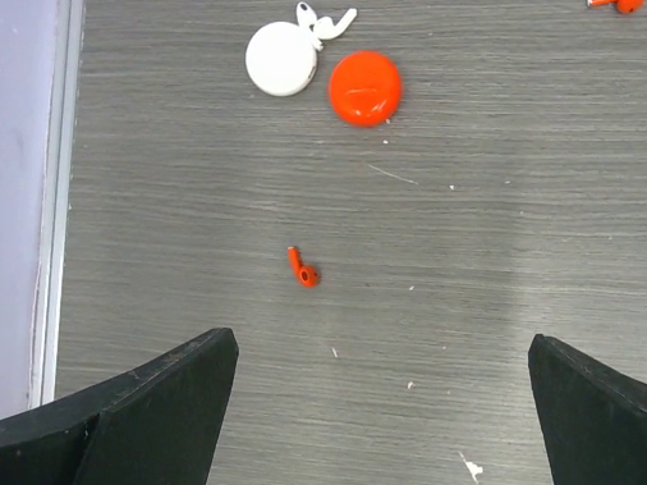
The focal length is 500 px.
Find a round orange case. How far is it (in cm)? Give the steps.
Position in the image: (365, 87)
Edges: (365, 51), (365, 126)
Span in the image = 126 - 51 = 75 px
True span ~ 4.8 cm
Distance from the camera = focal length * true span / span in the image = 500 * 4.8 / 75 = 32.0 cm
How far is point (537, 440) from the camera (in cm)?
32.5
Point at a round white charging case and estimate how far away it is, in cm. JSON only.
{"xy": [283, 59], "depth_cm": 33.6}
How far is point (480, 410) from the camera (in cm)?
33.1
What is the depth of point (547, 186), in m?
0.327
